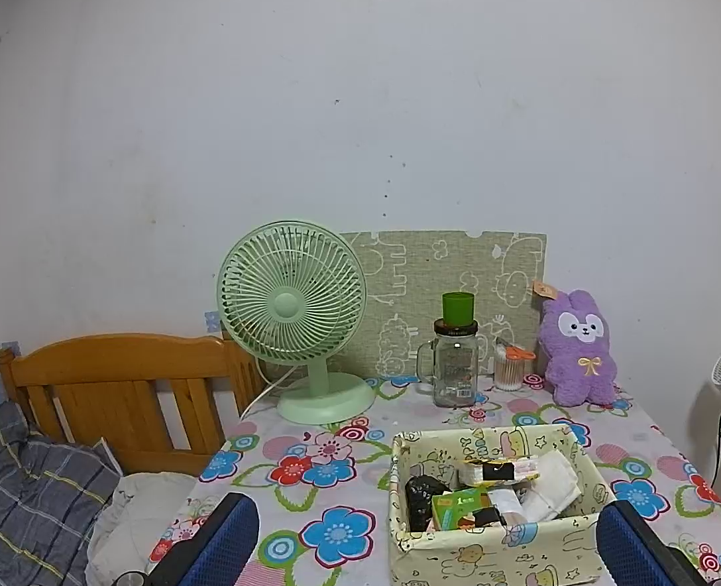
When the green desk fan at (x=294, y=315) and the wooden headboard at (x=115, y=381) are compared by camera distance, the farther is the wooden headboard.
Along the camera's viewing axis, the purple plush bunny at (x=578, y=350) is sixty-two centimetres out.
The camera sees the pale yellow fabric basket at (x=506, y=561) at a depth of twenty-six centimetres.
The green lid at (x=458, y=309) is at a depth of sixty-three centimetres.
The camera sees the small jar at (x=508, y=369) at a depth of sixty-nine centimetres.
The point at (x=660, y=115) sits sixty-two centimetres from the camera.
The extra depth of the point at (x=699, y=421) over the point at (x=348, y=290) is sixteen centimetres.
